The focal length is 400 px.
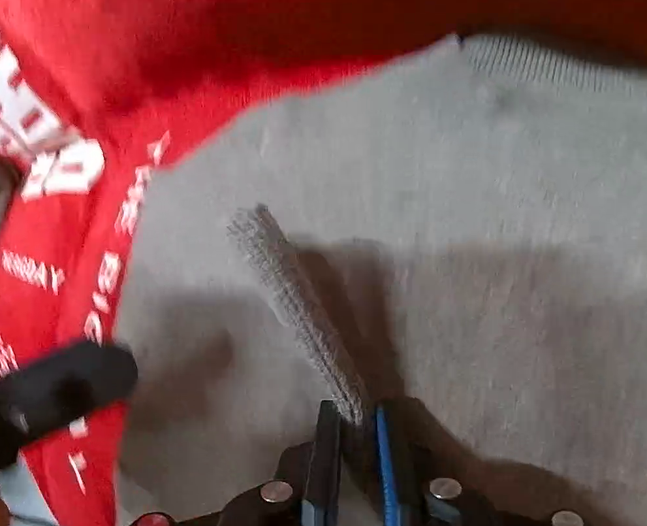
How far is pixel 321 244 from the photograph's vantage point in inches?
6.16

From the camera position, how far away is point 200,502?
14.7cm

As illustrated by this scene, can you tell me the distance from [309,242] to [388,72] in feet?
0.277

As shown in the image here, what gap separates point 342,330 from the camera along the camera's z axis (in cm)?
14.0

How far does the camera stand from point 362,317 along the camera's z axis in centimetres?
13.8

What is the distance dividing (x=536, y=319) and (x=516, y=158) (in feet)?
0.184

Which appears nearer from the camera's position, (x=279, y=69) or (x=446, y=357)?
(x=446, y=357)

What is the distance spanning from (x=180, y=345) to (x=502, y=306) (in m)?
0.143

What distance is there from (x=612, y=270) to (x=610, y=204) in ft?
0.072

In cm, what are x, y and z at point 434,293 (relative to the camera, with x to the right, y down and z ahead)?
(3.6, 1.0, 12.7)

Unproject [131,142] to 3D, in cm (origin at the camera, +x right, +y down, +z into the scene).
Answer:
(-16.7, -10.8, 31.1)

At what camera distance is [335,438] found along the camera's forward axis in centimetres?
9.8

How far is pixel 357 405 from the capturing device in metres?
0.113

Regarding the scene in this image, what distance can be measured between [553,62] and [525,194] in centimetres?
5.8

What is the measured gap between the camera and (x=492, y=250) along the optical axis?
0.121 m

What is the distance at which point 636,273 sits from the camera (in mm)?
94

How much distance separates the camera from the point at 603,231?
10.3cm

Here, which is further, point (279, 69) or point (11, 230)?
point (11, 230)

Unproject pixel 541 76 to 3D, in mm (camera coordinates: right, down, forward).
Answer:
(80, -74, 124)

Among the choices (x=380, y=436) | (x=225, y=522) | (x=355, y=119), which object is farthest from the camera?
(x=355, y=119)

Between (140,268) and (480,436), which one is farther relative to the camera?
(140,268)

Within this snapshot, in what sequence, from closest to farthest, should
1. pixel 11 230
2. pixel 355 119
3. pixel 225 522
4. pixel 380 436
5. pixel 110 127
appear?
pixel 225 522, pixel 380 436, pixel 355 119, pixel 110 127, pixel 11 230

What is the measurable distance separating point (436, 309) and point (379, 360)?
0.083ft
